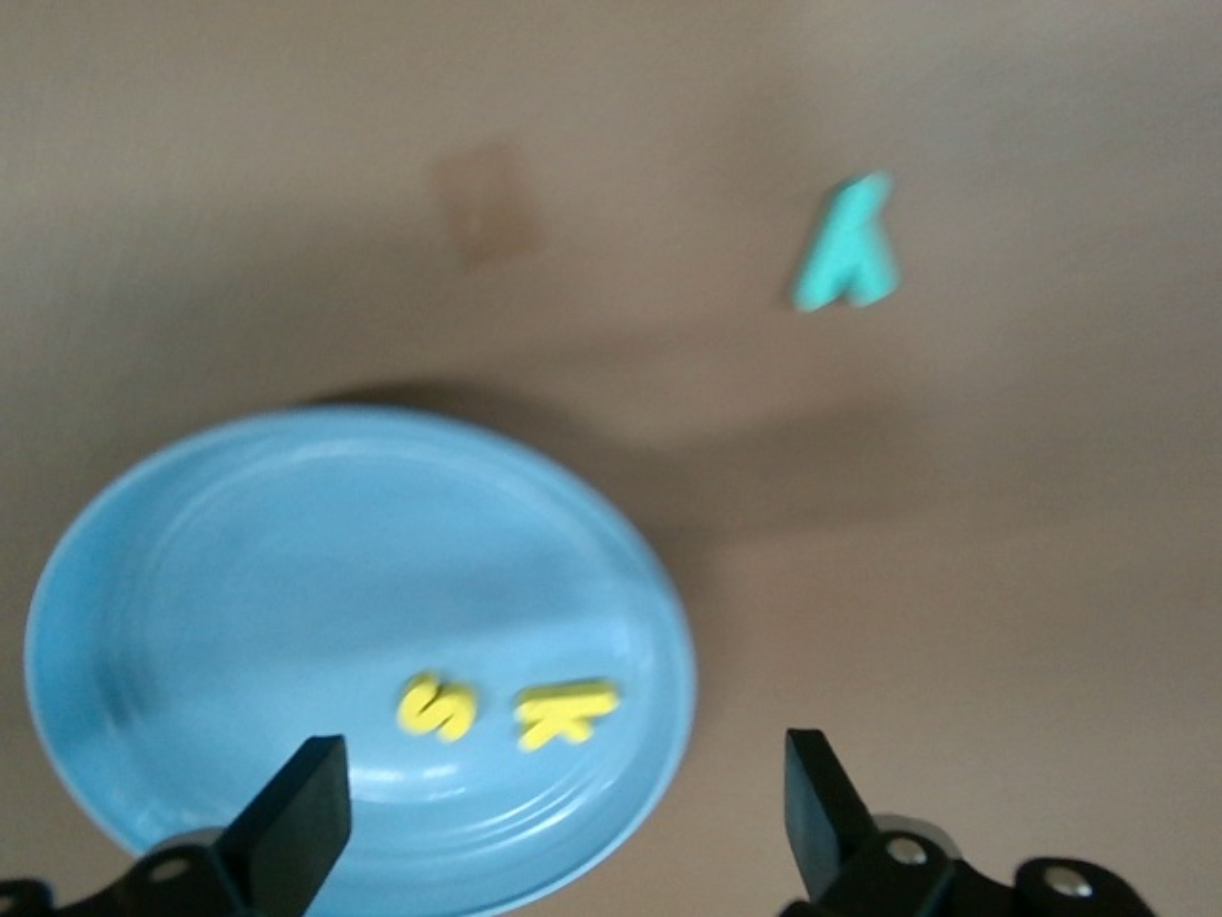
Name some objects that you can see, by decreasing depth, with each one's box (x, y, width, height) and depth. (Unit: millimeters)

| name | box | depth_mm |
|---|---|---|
| yellow letter | [516, 680, 103, 71] | 252 |
| yellow letter | [397, 672, 80, 69] | 246 |
| blue plate | [27, 407, 668, 510] | 232 |
| teal letter | [792, 172, 107, 139] | 202 |

